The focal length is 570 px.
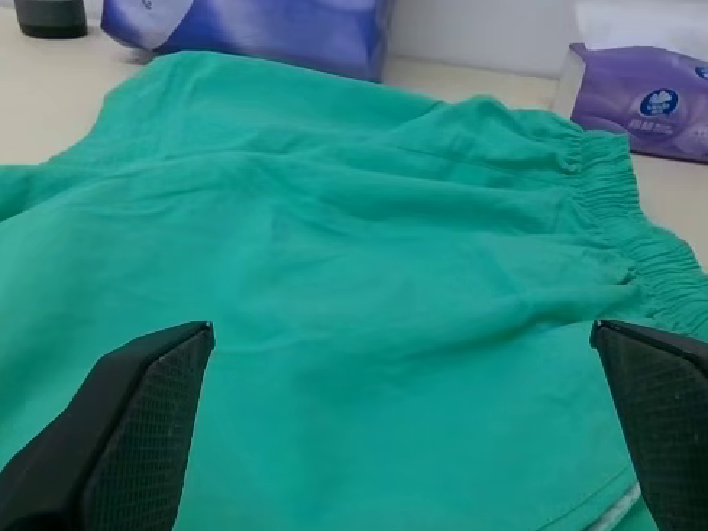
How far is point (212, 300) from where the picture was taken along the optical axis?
219mm

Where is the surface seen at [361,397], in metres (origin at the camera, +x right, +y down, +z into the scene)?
(0.003, 0.045, 0.192)

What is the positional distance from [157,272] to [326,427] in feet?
0.301

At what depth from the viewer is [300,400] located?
186 mm

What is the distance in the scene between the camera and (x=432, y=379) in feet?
0.669

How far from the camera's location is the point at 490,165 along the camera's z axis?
0.341 m

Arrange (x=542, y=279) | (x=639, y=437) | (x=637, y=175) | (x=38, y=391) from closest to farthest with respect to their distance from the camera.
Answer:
(x=639, y=437)
(x=38, y=391)
(x=542, y=279)
(x=637, y=175)

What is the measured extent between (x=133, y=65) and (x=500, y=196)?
14.20 inches

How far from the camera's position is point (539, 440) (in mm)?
184

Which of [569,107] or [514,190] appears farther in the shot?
[569,107]

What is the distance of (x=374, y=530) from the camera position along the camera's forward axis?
149mm

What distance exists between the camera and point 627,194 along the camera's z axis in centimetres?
32.6

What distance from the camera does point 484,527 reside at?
154mm

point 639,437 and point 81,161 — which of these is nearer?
point 639,437

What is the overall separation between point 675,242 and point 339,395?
20.3cm

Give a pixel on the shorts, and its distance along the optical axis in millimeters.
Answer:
(365, 300), 232 millimeters

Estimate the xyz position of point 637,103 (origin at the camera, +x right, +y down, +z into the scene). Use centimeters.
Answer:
(21.4, -12.2, 43.7)

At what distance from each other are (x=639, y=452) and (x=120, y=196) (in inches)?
9.19
